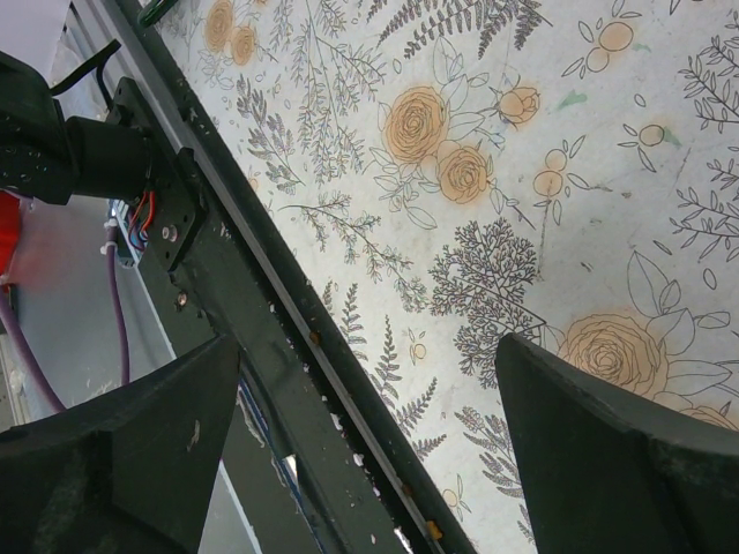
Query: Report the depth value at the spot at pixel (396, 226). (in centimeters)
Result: 26.6 centimeters
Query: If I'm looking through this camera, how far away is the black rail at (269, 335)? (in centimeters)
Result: 33.5 centimeters
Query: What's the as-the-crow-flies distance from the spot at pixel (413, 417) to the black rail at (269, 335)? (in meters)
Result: 0.124 meters
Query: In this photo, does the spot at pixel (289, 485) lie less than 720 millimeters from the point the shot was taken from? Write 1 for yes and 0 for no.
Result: 1
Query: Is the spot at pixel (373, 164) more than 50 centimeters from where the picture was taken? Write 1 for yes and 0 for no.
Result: 0
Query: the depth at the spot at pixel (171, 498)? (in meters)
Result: 0.099 meters
